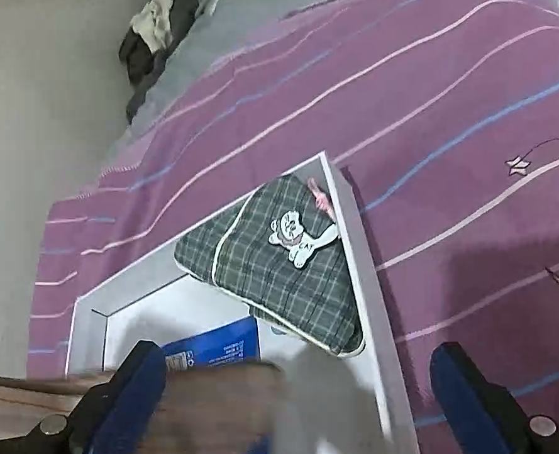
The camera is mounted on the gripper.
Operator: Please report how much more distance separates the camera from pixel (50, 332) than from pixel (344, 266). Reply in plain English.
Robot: Roughly 183 mm.
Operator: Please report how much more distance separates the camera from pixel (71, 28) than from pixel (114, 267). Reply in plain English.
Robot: Roughly 335 mm.
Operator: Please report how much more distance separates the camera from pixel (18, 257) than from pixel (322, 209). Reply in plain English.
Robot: Roughly 304 mm.
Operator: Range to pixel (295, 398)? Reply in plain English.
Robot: Around 188 mm.
